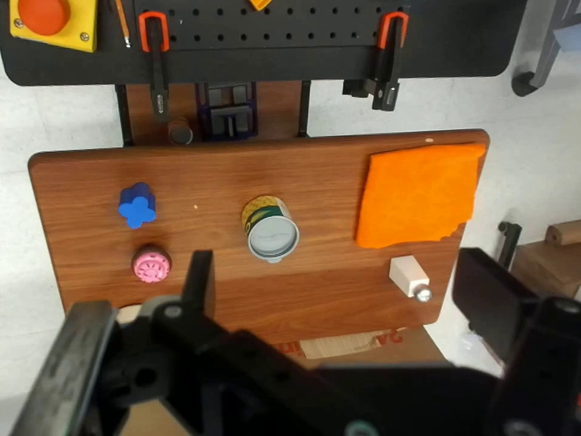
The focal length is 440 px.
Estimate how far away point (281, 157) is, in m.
0.562
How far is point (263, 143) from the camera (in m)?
0.559
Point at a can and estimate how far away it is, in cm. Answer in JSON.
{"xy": [272, 231], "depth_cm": 57.5}
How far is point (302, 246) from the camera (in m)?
0.641
